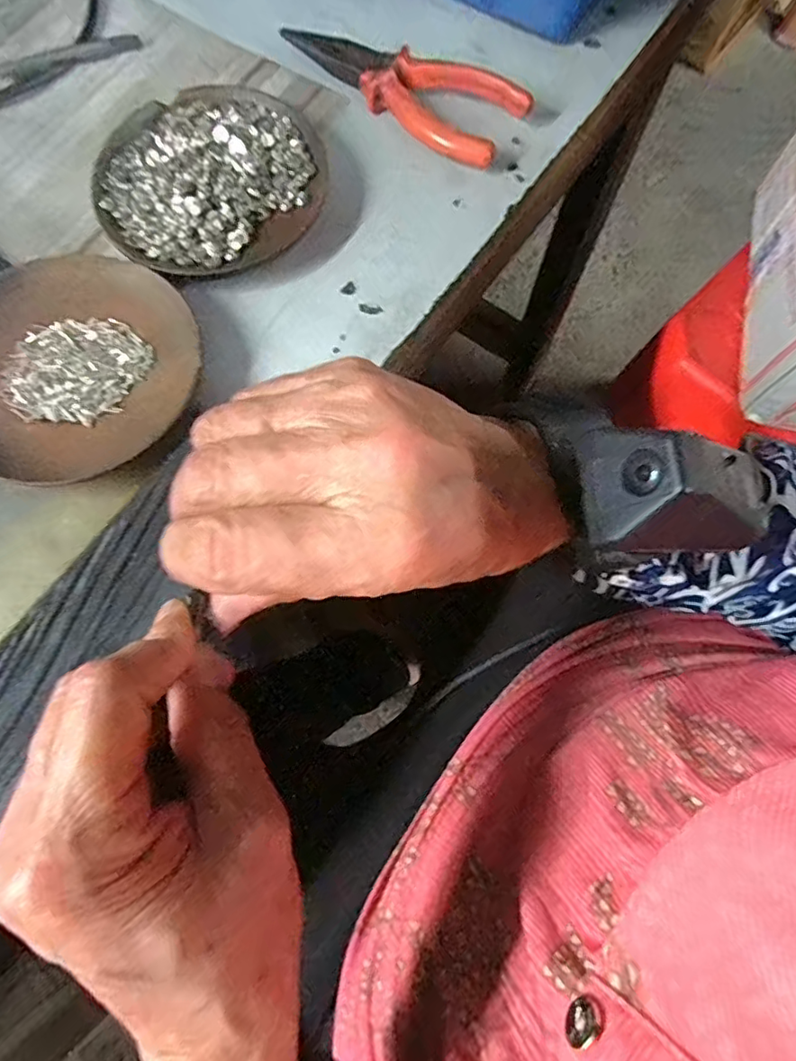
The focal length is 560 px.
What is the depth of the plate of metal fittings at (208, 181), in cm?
28.6
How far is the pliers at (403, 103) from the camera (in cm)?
30.8
